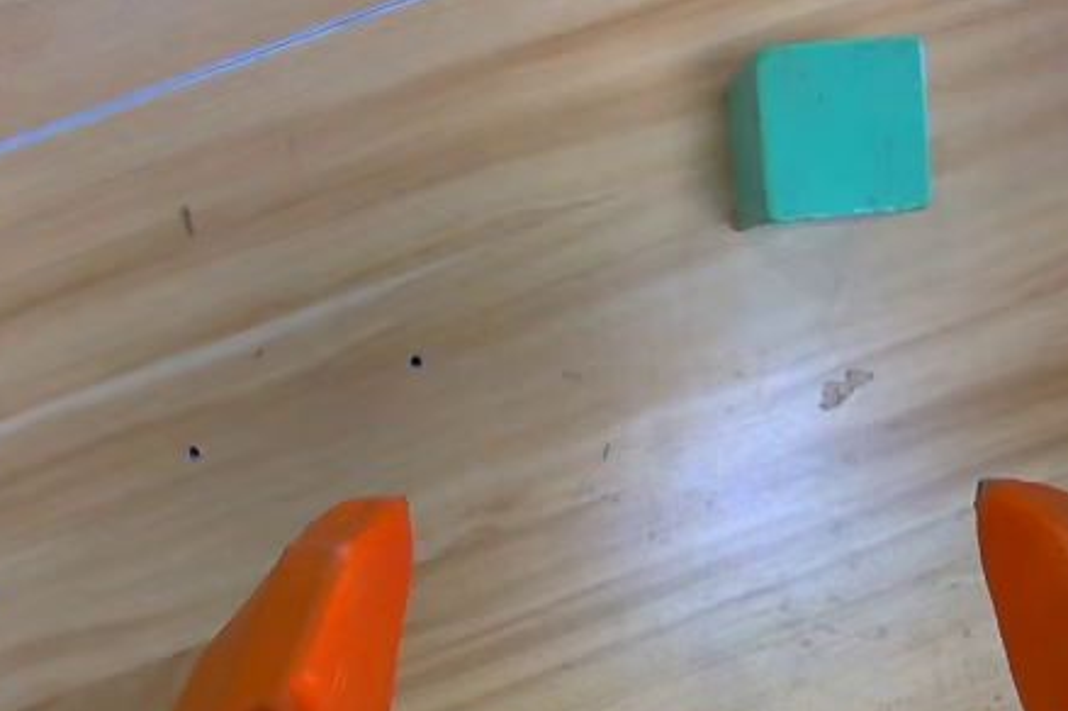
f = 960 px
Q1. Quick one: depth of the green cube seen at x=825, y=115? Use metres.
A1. 0.225

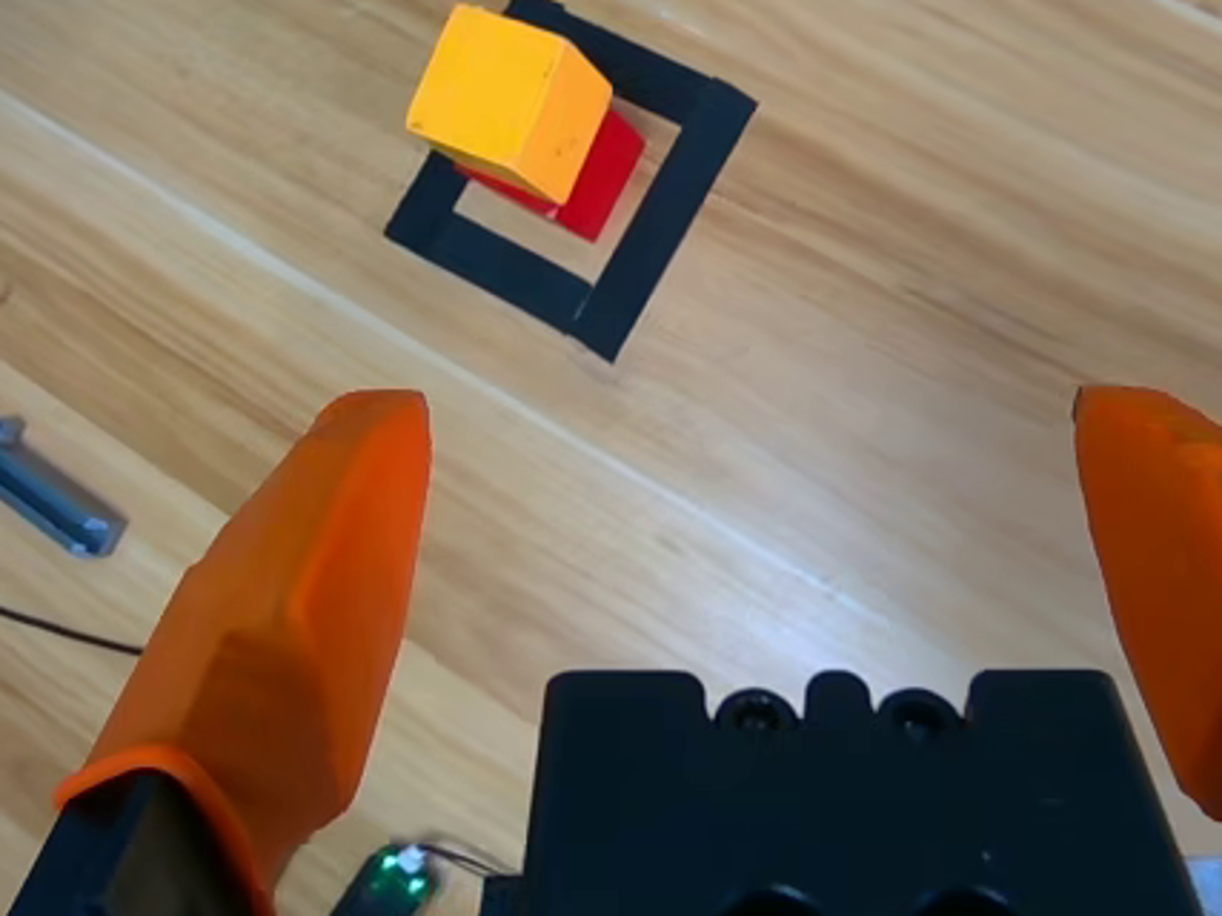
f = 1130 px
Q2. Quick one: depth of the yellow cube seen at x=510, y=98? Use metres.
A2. 0.314

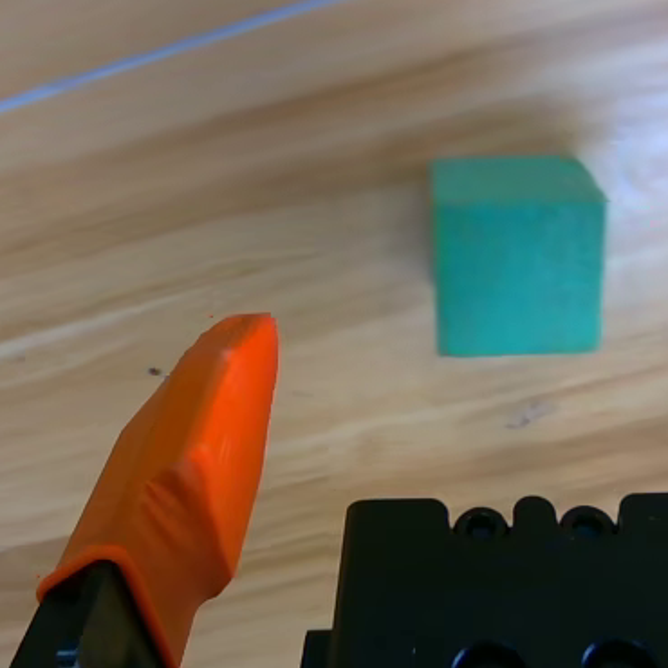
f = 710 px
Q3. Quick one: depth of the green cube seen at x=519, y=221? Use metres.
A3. 0.163

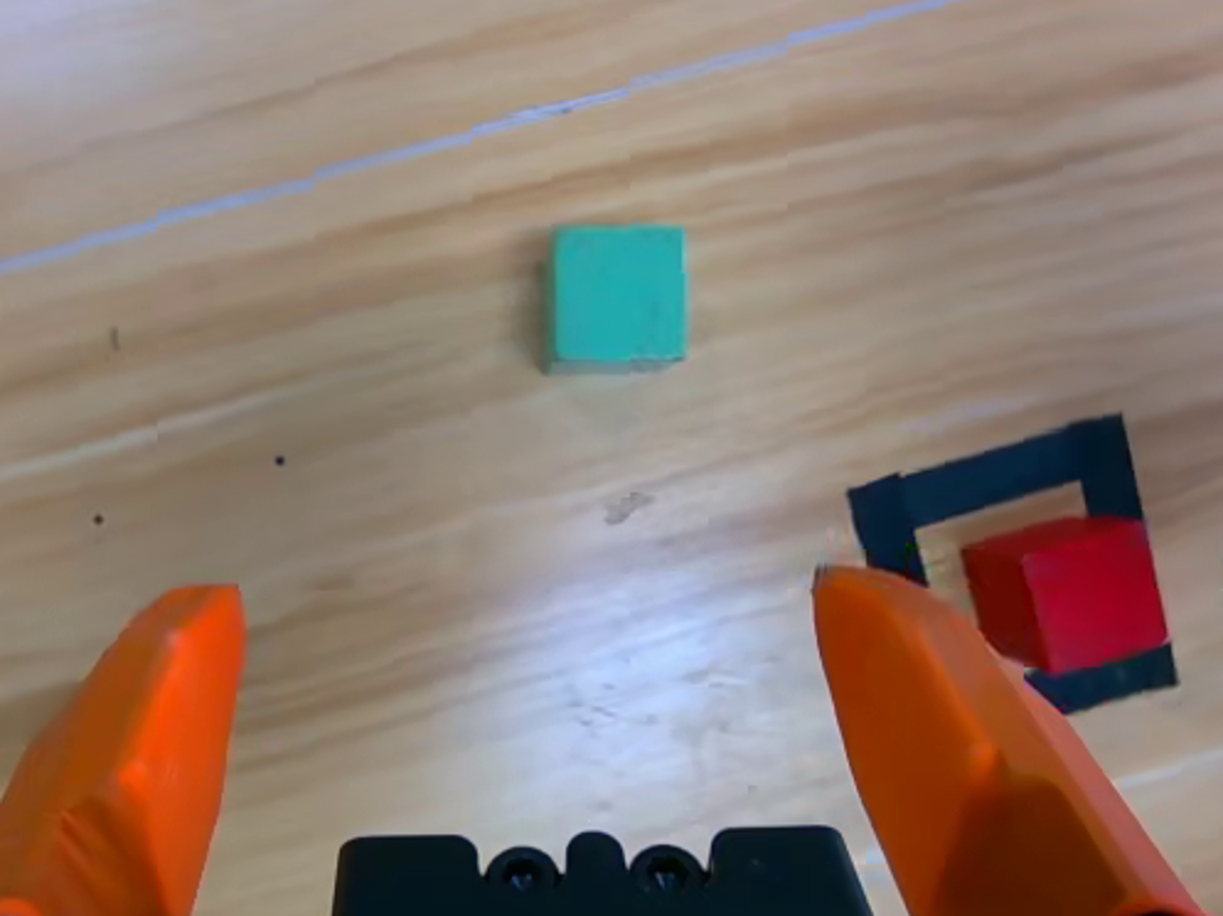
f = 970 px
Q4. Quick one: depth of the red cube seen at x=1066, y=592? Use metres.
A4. 0.305

